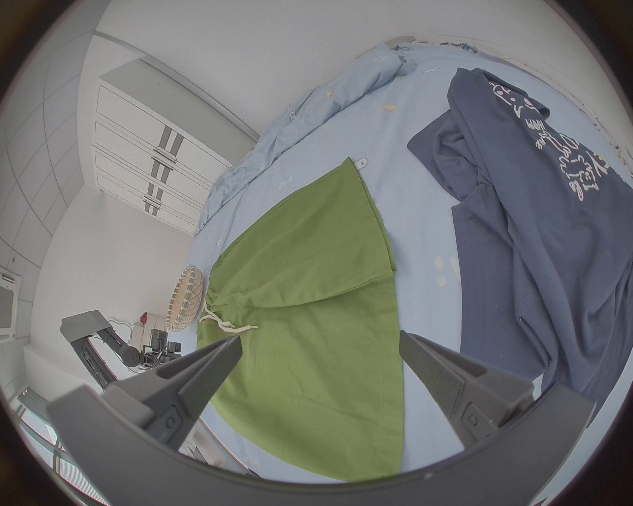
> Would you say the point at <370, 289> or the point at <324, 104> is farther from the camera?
It's the point at <324, 104>.
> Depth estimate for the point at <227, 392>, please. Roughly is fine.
The camera is 24 cm from the point at <227, 392>.
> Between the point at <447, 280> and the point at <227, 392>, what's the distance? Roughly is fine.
Approximately 38 cm.
